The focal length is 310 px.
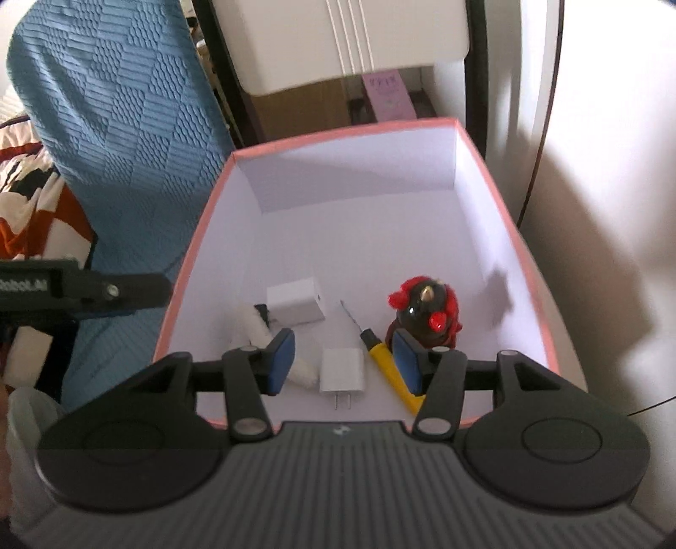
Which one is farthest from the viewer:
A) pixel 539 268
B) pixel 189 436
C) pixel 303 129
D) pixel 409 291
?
pixel 303 129

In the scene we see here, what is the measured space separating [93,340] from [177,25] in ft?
1.626

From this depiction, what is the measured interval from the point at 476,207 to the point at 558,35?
24.2cm

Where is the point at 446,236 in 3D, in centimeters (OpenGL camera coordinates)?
(13.3, 2.9, -38.3)

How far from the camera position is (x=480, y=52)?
0.984 ft

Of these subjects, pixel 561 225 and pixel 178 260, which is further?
pixel 178 260

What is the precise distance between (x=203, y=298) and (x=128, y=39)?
36.2cm

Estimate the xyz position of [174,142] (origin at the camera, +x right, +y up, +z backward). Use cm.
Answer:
(-25.1, 17.2, -38.6)

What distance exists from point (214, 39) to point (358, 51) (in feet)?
0.583

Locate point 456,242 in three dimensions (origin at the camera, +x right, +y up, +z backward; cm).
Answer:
(14.4, 2.1, -37.4)

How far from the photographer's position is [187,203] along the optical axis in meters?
0.470

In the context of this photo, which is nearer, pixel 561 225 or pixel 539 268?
pixel 561 225

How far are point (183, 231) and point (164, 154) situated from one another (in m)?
0.147

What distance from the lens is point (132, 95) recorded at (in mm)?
319

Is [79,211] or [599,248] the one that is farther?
[79,211]

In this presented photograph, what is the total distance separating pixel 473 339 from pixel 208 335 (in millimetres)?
278

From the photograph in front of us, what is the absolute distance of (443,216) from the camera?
1.321ft

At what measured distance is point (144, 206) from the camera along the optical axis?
470mm

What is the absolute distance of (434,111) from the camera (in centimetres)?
115.2

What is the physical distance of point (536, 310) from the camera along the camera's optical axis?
19.1 cm

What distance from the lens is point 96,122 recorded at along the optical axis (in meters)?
0.333

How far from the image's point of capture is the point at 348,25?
0.941 feet

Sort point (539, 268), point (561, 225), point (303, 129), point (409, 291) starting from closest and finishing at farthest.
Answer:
point (409, 291)
point (561, 225)
point (539, 268)
point (303, 129)
